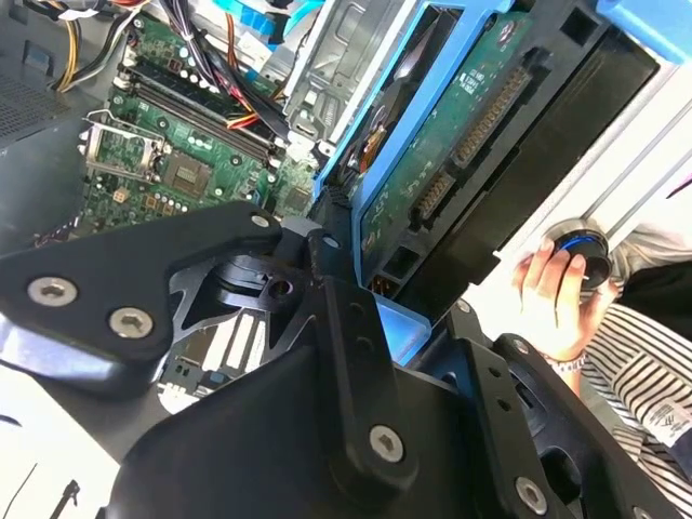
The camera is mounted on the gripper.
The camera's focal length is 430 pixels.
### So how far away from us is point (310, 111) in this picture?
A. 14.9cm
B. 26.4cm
B

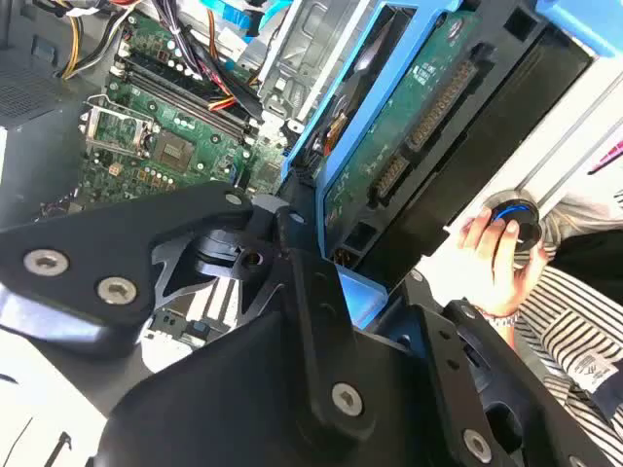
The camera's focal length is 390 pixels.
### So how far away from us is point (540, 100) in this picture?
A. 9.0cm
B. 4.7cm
A

